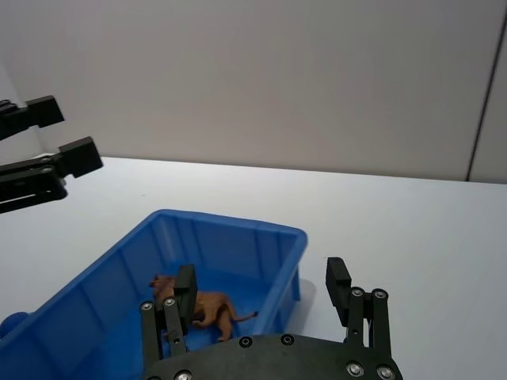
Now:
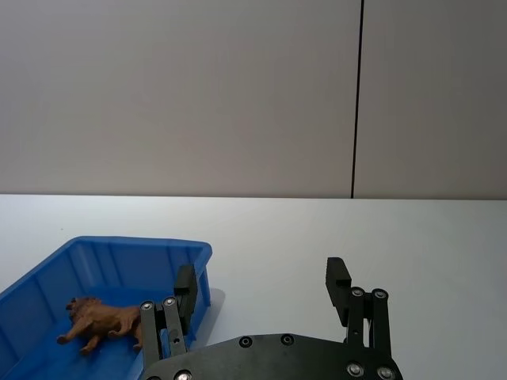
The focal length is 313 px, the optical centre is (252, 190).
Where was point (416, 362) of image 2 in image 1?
out of view
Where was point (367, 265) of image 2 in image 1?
[502, 273]
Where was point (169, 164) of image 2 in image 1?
[251, 132]
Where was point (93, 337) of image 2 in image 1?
hidden
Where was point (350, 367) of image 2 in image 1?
on the gripper
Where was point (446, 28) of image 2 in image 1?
out of view
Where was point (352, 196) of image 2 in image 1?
[467, 179]
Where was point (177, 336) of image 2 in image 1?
on the gripper
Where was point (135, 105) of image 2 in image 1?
[218, 66]
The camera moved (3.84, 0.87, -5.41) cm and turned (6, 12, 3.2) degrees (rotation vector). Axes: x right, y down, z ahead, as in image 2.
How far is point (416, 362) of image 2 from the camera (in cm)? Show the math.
Match in image 1: out of view, so can't triangulate
Depth ~ 27.4 cm
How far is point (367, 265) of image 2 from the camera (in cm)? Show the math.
Match in image 1: (502, 273)
Lens distortion: small
Corrected for the turn = (502, 273) rotated by (-6, -12, -3.2) degrees = (419, 285)
Disparity in x = 419 - 367 = 52 px
Pixels from centre = 419 - 252 = 167 px
Depth = (focal length * move right - pixels from centre * move ahead) / disparity = (313 * 3.84 - 167 * (-5.41)) / 52 = (1201.92 - (-903.47)) / 52 = 2105.39 / 52 = 40.5 cm
